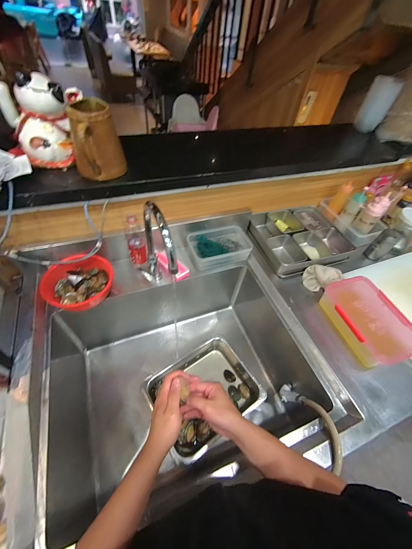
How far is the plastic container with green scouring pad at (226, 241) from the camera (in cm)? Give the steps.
Edge pixels: (190, 254), (250, 240)
Physical size ≈ 23.2 cm
Size in the image = √((250 - 190)² + (254 - 240)²) = 62 px
Focal length ≈ 230 px
Depth = focal length · physical size / size in the image = 230 · 23.2 / 62 = 86.1 cm
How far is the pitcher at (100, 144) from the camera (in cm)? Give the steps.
Edge pixels: (83, 97), (108, 181)
Physical size ≈ 21.7 cm
Size in the image = √((108 - 83)² + (181 - 97)²) = 88 px
Depth = focal length · physical size / size in the image = 230 · 21.7 / 88 = 56.7 cm
